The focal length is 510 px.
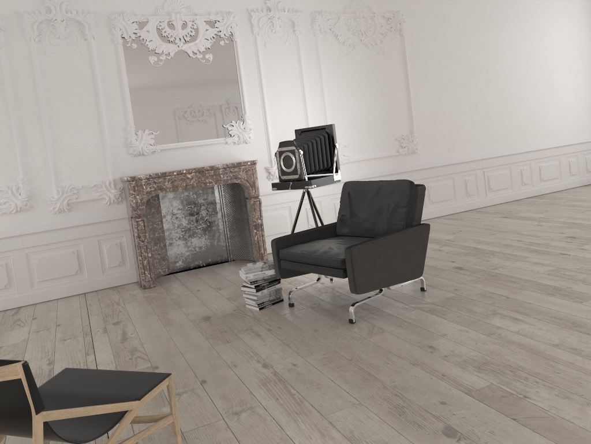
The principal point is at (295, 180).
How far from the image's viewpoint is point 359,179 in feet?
23.5

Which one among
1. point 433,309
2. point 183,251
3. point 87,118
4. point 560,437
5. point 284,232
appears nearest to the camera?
point 560,437

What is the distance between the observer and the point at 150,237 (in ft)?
19.7

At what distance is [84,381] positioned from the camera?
2.37 meters

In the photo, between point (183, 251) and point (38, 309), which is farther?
point (183, 251)

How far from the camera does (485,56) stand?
8144 mm

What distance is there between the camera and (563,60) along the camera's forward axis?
8876 millimetres

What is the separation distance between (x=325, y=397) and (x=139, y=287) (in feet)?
11.6

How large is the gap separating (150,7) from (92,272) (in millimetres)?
3137

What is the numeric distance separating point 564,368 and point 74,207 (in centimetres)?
496

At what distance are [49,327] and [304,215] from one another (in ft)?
11.0

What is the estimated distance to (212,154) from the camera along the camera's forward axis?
634 cm

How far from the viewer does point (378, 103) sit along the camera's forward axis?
733 centimetres

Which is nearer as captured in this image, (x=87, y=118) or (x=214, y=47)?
(x=87, y=118)

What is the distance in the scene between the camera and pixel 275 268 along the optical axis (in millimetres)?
4390

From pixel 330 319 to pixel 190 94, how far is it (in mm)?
3489

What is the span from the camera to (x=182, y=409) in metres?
2.81

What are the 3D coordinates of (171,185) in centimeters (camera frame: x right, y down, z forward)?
(-138, 5, 567)

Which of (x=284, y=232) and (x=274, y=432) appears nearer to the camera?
(x=274, y=432)

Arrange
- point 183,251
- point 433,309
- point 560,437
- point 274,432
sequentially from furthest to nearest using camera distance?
point 183,251
point 433,309
point 274,432
point 560,437

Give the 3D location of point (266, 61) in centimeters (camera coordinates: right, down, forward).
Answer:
(-38, -155, 661)

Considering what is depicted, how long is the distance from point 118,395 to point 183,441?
51 centimetres

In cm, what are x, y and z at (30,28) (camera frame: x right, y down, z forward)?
(-283, -163, 545)
